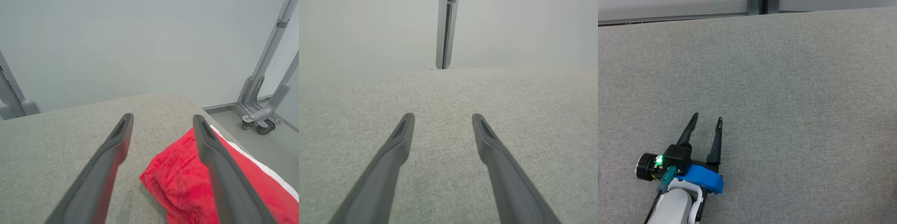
The distance from the camera to pixel x=231, y=31 is 58.3 centimetres.
Pixel x=193, y=87 is at a depth of 69.3 centimetres.
The camera sees pixel x=90, y=36 at a depth of 47.4 centimetres.
Pixel x=66, y=64 appears at a camera distance of 50.1 centimetres.
The camera sees pixel x=25, y=27 at a depth of 41.9 centimetres.
Seen from the camera, pixel x=62, y=88 lies at a depth of 54.1 centimetres.
